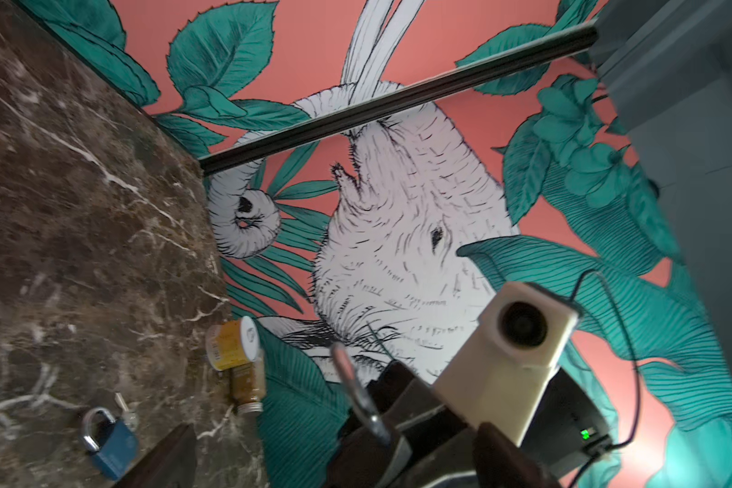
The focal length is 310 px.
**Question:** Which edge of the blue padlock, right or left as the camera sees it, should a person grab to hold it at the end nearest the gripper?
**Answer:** Right

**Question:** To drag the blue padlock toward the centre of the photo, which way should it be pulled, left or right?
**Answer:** Right

